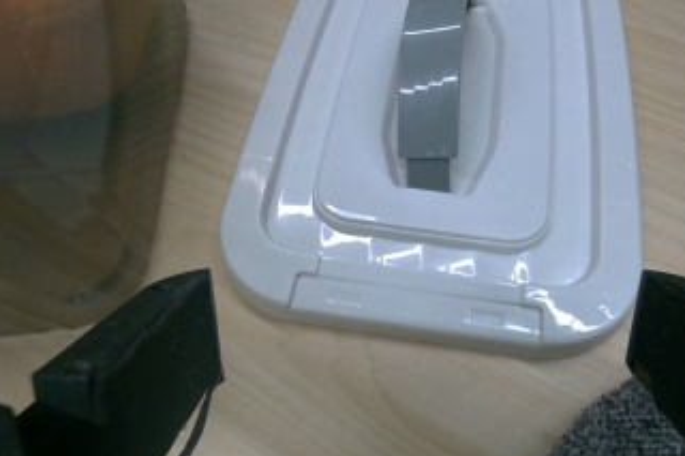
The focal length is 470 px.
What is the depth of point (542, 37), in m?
0.244
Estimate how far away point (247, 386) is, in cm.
17.2
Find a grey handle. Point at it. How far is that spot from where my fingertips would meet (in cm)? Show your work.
Where the fingertips would meet: pixel (419, 283), depth ≈ 11.2 cm
Grey handle: pixel (437, 93), depth ≈ 19.1 cm
Ahead = object depth - fingertip depth = 19.1 - 11.2 = 7.9 cm
Right of the fingertips ≈ 1.4 cm
Down from the fingertips ≈ -7.4 cm
Straight-line distance = sqrt(ahead^2 + right^2 + down^2) = sqrt(7.9^2 + 1.4^2 + (-7.4)^2) = 10.9 cm
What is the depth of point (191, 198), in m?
0.209
